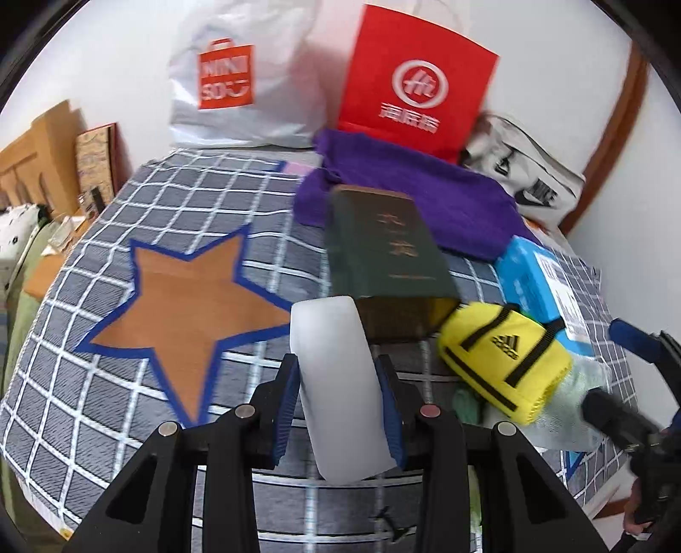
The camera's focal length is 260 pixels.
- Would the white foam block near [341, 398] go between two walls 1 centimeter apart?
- no
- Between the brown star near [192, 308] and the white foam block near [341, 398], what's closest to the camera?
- The white foam block is nearer the lens.
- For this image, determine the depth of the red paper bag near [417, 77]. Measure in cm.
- About 28.1 centimeters from the camera.
